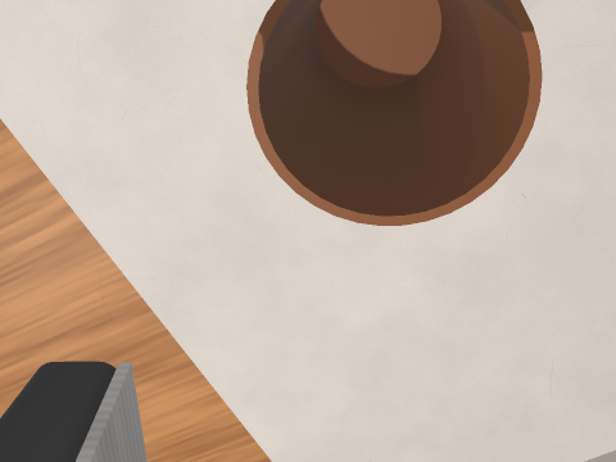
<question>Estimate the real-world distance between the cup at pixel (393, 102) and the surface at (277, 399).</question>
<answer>163 millimeters</answer>
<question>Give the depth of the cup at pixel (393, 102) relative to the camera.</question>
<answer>Around 257 millimeters.</answer>
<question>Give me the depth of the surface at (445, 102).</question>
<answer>It's roughly 233 millimeters from the lens.</answer>
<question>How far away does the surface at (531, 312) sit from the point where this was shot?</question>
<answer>Close to 316 millimeters.</answer>
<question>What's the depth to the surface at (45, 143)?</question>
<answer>Its depth is about 292 millimeters.</answer>
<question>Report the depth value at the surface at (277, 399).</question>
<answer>Its depth is about 345 millimeters.</answer>
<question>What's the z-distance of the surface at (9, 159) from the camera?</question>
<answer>298 millimeters or so.</answer>
